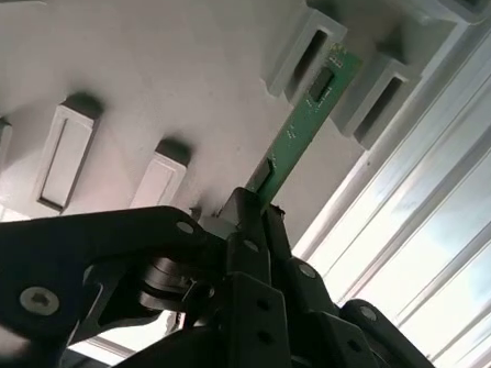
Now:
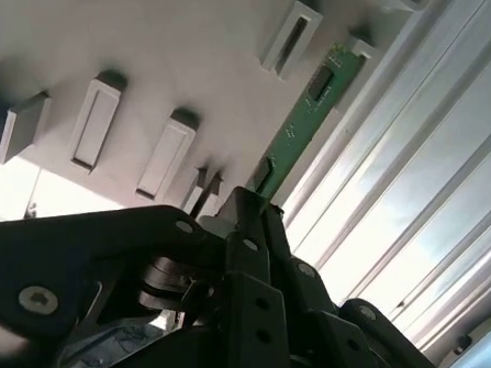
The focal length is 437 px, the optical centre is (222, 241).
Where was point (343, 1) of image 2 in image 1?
[370, 9]
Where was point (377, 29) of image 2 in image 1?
[411, 43]
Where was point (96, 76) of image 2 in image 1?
[63, 101]
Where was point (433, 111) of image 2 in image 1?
[476, 141]
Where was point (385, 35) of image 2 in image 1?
[421, 51]
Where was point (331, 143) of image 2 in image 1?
[351, 178]
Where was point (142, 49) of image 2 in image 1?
[120, 68]
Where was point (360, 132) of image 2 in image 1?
[387, 166]
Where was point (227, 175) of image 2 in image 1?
hidden
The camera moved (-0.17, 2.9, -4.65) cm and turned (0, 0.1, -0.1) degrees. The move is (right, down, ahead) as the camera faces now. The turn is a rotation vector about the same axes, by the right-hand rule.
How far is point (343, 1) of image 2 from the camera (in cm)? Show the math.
In image 1: (370, 9)
Lens distortion: small
With the camera's turn undone = (370, 9) rotated by (0, -0.1, 0.1) degrees = (370, 9)
Disparity in x = 370 − 343 = 27 px
Pixels from centre = 370 − 222 = 148 px
Depth = (focal length × move right − pixels from centre × move ahead) ÷ disparity = (437 × (-0.17) − 148 × (-4.65)) ÷ 27 = (-74.29 − (-688.2)) ÷ 27 = 613.91 ÷ 27 = 22.7 cm
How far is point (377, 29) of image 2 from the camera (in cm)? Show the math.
In image 1: (411, 43)
Lens distortion: small
With the camera's turn undone = (411, 43) rotated by (0, -0.1, 0.1) degrees = (410, 43)
Disparity in x = 410 − 377 = 33 px
Pixels from centre = 410 − 222 = 188 px
Depth = (focal length × move right − pixels from centre × move ahead) ÷ disparity = (437 × (-0.17) − 188 × (-4.65)) ÷ 33 = (-74.29 − (-874.2)) ÷ 33 = 799.91 ÷ 33 = 24.2 cm
